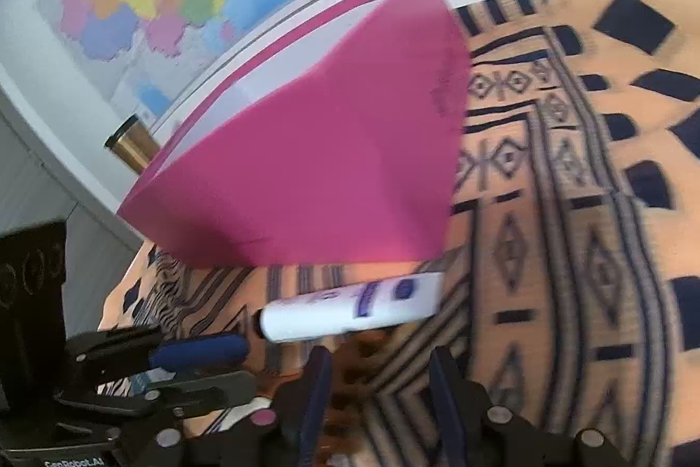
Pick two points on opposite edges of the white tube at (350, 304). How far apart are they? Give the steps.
Actual span ~ 2.1 cm
Edge pixels: (347, 286), (355, 330)
Span in pixels = sqrt((355 - 347)**2 + (330 - 286)**2) = 45 px
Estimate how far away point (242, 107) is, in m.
0.359
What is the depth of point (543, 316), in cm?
11.3
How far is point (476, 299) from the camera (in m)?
0.134
